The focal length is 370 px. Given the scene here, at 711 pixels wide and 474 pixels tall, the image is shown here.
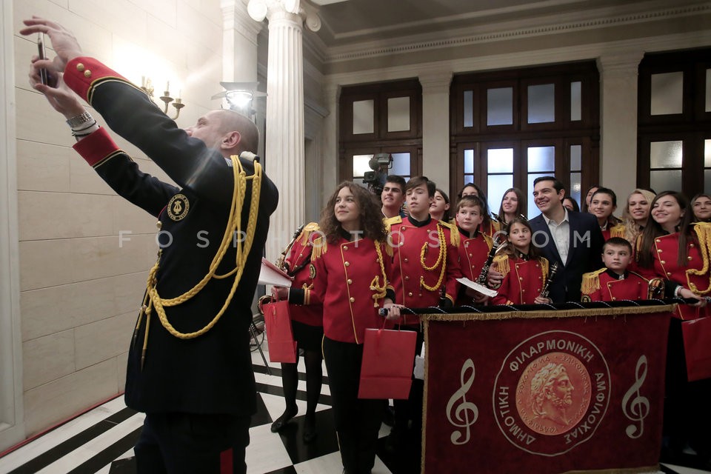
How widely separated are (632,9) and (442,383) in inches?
245

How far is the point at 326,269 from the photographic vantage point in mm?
1836

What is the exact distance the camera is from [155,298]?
0.91 m

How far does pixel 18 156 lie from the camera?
212cm

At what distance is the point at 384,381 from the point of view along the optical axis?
5.09 feet

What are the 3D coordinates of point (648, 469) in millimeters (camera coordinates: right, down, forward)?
(1397, 1111, 1774)

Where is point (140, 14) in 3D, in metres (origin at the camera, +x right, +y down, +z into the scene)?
(-1.68, -1.74, 2.91)

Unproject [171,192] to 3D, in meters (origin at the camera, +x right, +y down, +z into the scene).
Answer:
(-0.56, -0.14, 1.14)

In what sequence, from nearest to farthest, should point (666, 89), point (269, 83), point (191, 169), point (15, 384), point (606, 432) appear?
point (191, 169) → point (606, 432) → point (15, 384) → point (269, 83) → point (666, 89)

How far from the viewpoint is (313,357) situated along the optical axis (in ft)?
7.43

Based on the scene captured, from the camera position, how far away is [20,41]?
6.95 feet

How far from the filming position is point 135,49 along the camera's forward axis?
2.85 meters

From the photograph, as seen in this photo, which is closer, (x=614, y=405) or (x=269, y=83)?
(x=614, y=405)

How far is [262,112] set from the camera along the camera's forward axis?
4.67 m

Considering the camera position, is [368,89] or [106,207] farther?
[368,89]

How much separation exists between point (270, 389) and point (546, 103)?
5758mm

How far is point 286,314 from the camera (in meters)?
2.02

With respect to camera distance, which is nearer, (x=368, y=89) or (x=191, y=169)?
(x=191, y=169)

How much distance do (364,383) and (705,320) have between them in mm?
1765

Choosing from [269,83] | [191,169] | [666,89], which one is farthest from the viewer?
[666,89]

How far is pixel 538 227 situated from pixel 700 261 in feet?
2.83

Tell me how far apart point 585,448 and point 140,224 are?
3209 millimetres

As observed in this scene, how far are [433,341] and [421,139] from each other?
5.22 meters
